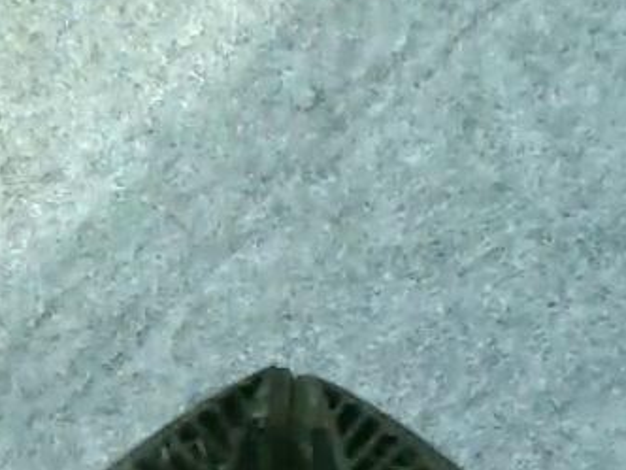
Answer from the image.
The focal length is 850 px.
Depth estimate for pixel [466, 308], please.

Around 19.2 cm.

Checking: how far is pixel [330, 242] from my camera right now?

Around 20.1 cm.

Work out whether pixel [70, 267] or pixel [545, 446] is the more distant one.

Pixel [70, 267].

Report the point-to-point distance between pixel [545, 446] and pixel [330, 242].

Around 6.7 cm.

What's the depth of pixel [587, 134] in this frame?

Around 19.2 cm.

